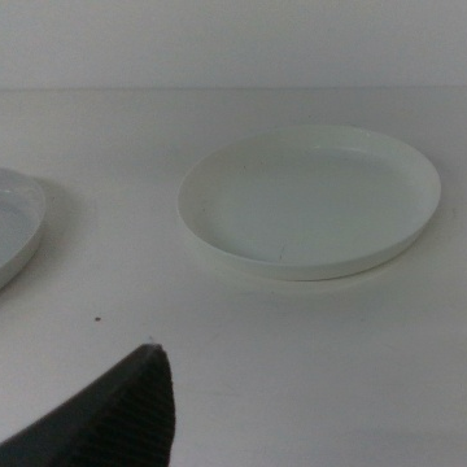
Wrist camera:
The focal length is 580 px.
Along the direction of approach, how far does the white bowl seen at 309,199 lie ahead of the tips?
12.3 inches.
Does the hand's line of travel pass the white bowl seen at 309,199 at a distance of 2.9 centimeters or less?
No.
